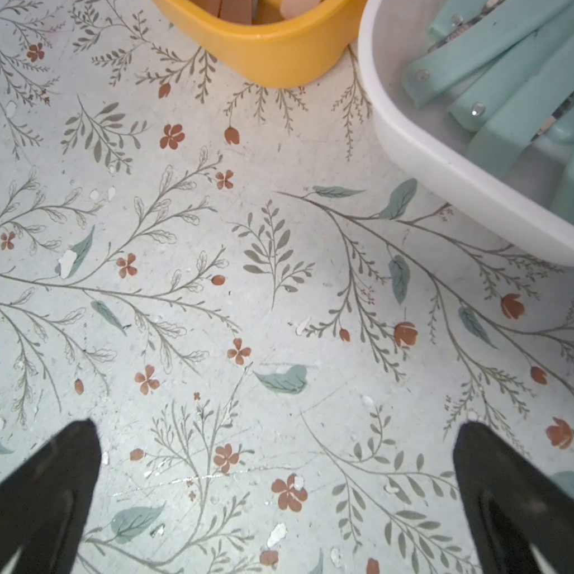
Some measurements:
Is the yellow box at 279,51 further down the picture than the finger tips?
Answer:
No
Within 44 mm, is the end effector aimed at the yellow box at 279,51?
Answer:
No
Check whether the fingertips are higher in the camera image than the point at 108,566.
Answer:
Yes
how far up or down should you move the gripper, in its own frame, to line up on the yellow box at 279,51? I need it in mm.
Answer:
80 mm up
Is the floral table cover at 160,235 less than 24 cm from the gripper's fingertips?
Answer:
Yes
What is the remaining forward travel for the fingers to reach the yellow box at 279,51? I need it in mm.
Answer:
135 mm
